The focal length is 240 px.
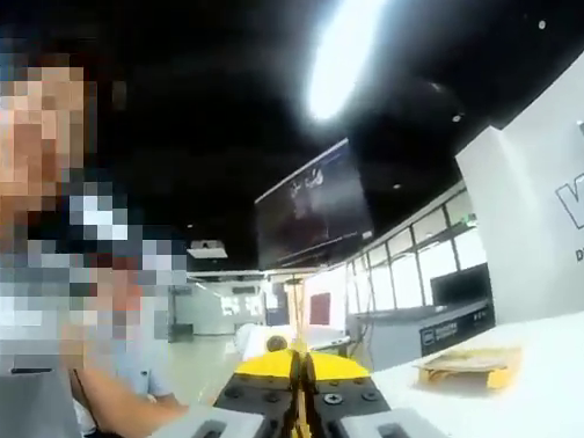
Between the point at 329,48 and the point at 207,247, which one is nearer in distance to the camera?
the point at 329,48

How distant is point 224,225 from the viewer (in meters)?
4.01

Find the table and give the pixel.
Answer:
(578, 398)

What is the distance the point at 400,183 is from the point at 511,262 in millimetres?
1961

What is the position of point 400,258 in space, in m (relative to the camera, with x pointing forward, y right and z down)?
(4.786, 2.291, 0.827)

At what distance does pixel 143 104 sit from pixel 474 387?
9.387 ft

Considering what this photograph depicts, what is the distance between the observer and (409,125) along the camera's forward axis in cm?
237.2

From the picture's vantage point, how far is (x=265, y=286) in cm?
500.6

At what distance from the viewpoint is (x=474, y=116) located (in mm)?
2112

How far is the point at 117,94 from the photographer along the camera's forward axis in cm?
169.8

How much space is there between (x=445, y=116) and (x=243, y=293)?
466.6 cm

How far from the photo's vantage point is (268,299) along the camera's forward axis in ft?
16.03

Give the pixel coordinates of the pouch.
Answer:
(301, 431)

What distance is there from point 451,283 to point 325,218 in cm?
337.4

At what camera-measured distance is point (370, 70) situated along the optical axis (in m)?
1.82

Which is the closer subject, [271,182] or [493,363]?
[493,363]

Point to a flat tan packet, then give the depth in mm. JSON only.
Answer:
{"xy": [469, 366], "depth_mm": 334}

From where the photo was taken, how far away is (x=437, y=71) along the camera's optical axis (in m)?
1.73

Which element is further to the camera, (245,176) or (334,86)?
(245,176)

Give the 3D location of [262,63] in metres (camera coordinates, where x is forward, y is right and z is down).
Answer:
(1.766, -0.262, -1.328)
